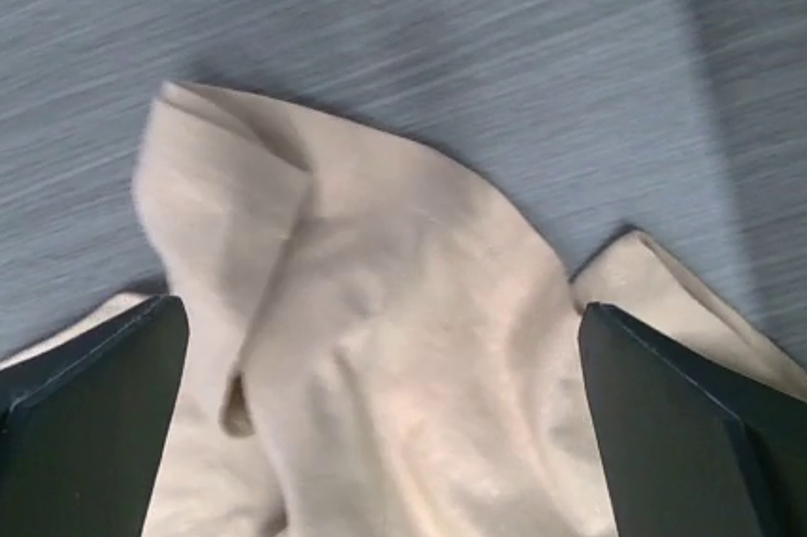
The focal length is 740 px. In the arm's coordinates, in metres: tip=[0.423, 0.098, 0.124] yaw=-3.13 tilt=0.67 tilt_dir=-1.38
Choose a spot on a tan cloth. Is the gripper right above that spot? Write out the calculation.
Tan cloth: at (381, 509)
Going straight down, the gripper lands at: (426, 217)
Error right in the picture ≈ -0.016 m
Error up in the picture ≈ -0.117 m
Picture right, in the arm's axes = (cos(yaw), sin(yaw)) = (cos(-3.13), sin(-3.13)) = (-1.000, -0.012)
Picture up, in the arm's axes = (-sin(yaw), cos(yaw)) = (0.012, -1.000)
Move = error right × picture right + error up × picture up = -0.016 × (-1.000, -0.012) + (-0.117) × (0.012, -1.000) = (0.015, 0.117) m
Target = tip + move = (0.423, 0.098) + (0.015, 0.117) = (0.438, 0.215) m
Distance to move = √(0.015² + 0.117²) = 0.118 m
Lined up (within 0.02 m)? 0.118 ≥ 0.02, so no
